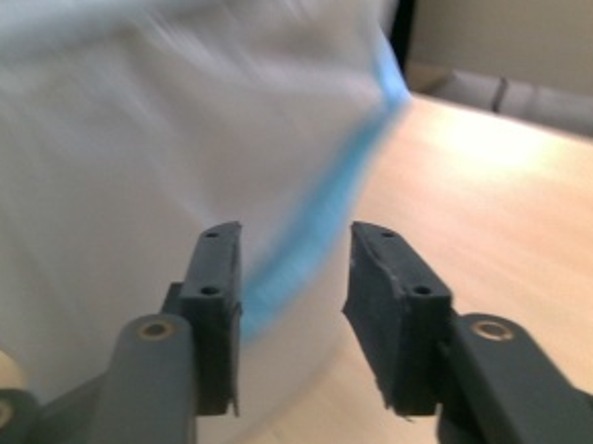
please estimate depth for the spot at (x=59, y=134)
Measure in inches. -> 5.6 inches
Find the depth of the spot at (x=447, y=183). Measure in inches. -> 18.7 inches
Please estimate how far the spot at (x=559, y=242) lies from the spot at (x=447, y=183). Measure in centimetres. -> 11.9 centimetres
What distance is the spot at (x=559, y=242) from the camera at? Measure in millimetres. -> 394 millimetres
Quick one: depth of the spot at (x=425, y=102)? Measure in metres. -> 0.630 metres
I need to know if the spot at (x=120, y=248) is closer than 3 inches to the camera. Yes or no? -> no
